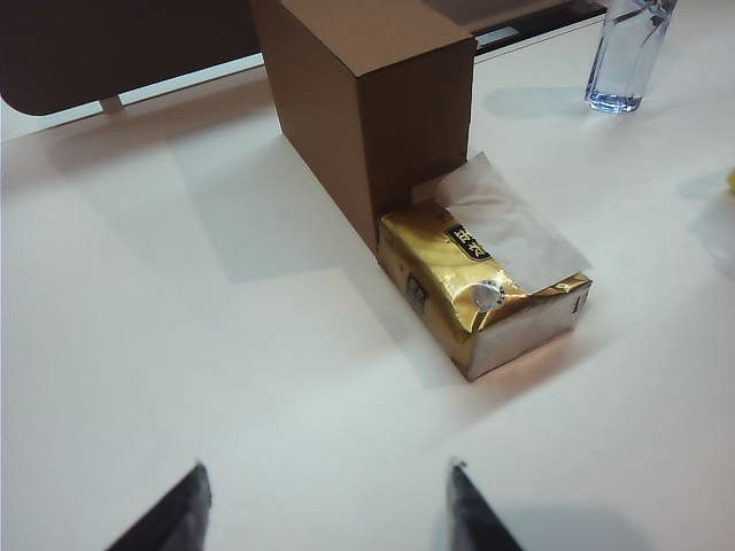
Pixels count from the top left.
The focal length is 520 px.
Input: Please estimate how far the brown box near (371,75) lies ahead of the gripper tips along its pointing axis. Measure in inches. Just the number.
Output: 11.2
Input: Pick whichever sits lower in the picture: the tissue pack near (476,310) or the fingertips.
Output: the fingertips
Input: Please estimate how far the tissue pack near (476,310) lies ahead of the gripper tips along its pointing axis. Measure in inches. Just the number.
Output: 8.9
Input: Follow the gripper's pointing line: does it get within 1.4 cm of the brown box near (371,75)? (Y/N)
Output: N
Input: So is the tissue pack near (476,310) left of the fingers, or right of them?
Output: right
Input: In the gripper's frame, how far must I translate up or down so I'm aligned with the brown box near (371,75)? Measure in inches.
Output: up by 1.2
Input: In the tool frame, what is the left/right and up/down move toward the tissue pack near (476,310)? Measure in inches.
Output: right by 2.8 / down by 4.2
